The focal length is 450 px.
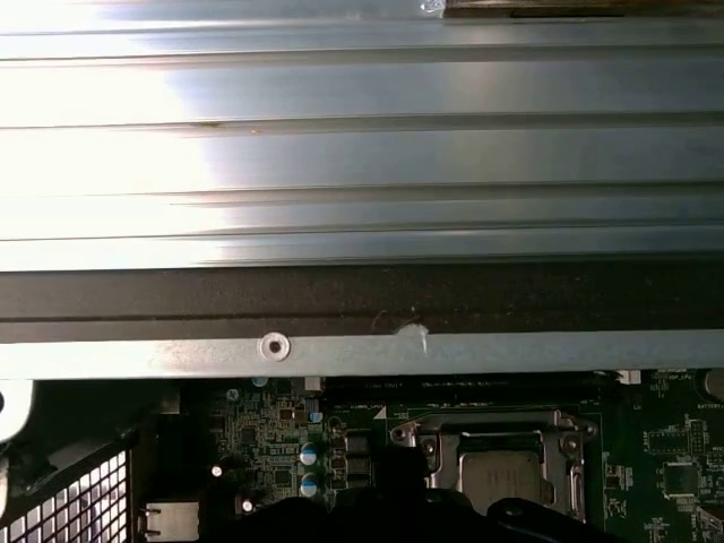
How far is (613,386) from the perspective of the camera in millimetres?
218

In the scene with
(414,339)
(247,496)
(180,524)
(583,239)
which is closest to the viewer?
(414,339)

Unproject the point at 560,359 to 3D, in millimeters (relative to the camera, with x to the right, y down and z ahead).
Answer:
(33, 14, 75)

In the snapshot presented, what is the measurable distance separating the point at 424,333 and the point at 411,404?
156 millimetres

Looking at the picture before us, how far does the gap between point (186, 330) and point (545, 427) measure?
0.198 metres

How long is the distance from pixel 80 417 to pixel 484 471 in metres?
0.172

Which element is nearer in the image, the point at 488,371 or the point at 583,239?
the point at 488,371

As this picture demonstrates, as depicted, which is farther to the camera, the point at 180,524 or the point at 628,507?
the point at 628,507

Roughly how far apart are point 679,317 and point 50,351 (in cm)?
10.8

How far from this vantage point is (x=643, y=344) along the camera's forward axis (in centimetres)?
7.5

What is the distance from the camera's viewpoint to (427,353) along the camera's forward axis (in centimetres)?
7.5

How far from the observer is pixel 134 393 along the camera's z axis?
0.151 m

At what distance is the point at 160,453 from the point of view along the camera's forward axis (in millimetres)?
209

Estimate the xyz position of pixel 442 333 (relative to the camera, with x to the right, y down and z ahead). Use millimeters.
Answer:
(14, 9, 75)

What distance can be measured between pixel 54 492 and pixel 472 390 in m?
0.171

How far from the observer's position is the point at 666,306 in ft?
0.251

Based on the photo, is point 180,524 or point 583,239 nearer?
point 180,524

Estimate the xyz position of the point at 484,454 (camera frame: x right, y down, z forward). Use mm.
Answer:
(59, 84, 213)

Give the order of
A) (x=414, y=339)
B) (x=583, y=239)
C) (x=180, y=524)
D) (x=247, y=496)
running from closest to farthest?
(x=414, y=339)
(x=180, y=524)
(x=247, y=496)
(x=583, y=239)

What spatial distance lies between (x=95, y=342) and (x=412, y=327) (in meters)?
0.054

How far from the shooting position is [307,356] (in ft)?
0.246

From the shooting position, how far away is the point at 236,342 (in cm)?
7.5

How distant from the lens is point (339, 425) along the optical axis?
22.1cm
